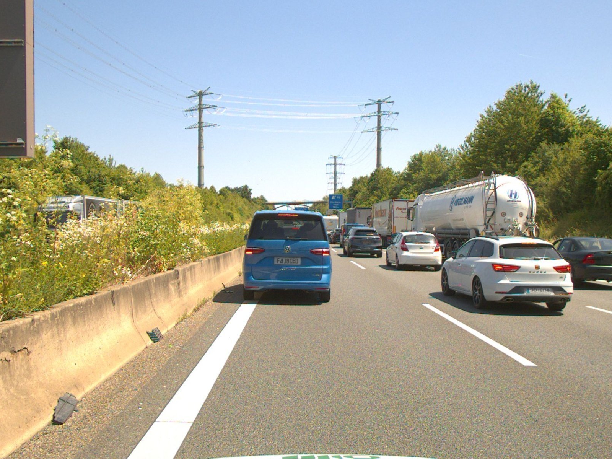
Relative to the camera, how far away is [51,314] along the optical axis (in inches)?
205

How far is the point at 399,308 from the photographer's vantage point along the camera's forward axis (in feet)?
40.0

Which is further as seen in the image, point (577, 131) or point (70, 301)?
point (577, 131)

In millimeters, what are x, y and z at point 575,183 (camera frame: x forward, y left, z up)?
(48612, -21095, 3471)

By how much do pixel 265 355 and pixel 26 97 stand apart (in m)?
3.87

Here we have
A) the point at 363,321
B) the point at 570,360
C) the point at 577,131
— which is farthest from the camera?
the point at 577,131

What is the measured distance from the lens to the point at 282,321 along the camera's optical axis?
10255 millimetres

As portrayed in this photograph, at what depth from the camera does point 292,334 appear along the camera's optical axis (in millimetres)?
9051

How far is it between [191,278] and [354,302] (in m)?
3.67

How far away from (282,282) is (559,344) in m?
5.53

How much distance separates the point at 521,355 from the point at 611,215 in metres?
36.6

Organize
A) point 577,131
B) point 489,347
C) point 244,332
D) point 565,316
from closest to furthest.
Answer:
point 489,347
point 244,332
point 565,316
point 577,131

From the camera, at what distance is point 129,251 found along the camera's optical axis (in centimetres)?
826

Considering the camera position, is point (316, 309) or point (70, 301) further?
point (316, 309)

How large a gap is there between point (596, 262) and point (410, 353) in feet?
38.3

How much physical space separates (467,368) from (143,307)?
4.17m

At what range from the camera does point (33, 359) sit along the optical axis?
185 inches

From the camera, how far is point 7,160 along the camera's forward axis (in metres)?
6.15

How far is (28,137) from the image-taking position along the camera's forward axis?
5.91 metres

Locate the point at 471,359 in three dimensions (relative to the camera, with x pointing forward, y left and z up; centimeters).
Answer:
(748, -199, -149)

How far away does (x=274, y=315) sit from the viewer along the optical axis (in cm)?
1106

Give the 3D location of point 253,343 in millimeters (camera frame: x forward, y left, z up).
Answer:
(8303, 706, -1463)

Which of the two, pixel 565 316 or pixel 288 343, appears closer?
pixel 288 343
